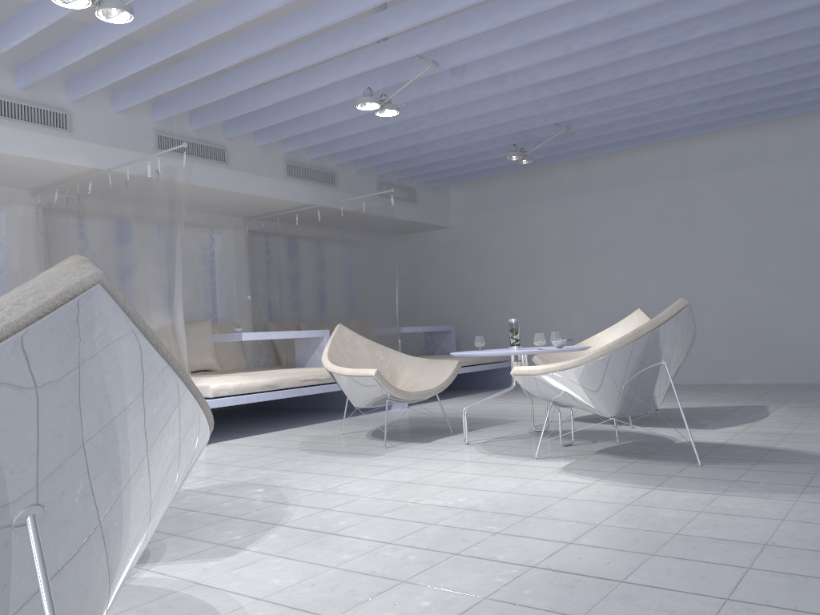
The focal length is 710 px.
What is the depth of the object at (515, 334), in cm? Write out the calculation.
Endpoints: (513, 318), (515, 347)
Real span ≈ 17.7 cm
Apparent span = √((515 - 513)² + (347 - 318)²) = 29 px
Distance from the camera = focal length × real span / apparent span = 710 × 17.7 / 29 = 433.3 cm
